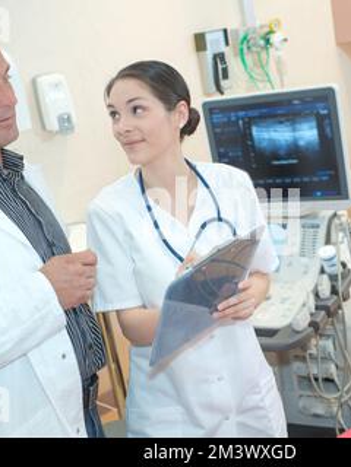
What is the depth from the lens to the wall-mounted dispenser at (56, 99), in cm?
228.5
